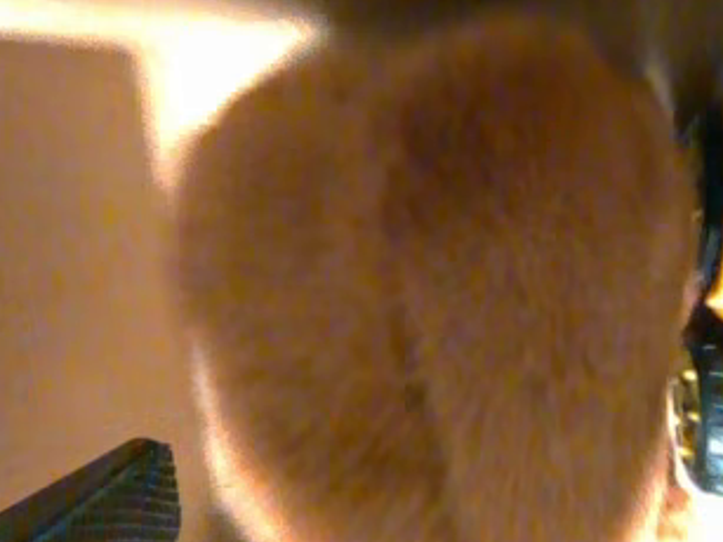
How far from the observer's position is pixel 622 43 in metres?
0.149

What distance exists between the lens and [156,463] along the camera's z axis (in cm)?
9.7

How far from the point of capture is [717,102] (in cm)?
14.1

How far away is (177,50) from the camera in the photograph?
0.172 m

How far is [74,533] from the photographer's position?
79mm

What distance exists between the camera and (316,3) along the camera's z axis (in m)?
0.162
